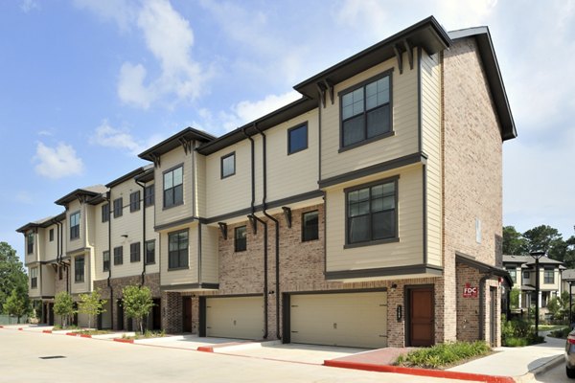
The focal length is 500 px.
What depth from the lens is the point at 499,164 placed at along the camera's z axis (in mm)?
23484

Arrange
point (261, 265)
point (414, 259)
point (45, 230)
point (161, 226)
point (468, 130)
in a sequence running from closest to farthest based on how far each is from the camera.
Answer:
1. point (414, 259)
2. point (468, 130)
3. point (261, 265)
4. point (161, 226)
5. point (45, 230)

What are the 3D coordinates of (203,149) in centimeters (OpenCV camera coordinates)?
(-435, -216, 2611)

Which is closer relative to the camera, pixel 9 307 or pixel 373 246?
pixel 373 246

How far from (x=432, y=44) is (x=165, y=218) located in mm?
17164

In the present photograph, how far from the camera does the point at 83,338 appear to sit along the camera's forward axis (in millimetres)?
30719

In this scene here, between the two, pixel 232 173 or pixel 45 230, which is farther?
pixel 45 230

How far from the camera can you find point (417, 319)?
55.9 feet

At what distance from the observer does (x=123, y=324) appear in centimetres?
3497

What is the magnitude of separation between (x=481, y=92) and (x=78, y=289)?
33407 millimetres

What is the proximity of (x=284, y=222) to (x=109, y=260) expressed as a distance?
1877 cm

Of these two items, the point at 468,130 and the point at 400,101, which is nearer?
the point at 400,101

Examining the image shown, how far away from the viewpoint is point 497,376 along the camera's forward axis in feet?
38.4

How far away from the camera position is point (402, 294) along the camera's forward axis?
17.2m

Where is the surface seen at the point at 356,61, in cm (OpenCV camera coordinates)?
(235, -446, 1728)

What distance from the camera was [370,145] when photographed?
17.0 meters

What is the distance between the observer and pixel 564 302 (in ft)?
174

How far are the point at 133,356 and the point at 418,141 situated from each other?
43.4 feet

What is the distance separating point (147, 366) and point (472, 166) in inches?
551

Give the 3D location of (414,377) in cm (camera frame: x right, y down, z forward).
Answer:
(317, 465, 1255)

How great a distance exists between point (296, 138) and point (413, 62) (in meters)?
6.93

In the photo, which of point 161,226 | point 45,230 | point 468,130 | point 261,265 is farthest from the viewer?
point 45,230

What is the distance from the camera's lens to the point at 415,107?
15.9 m
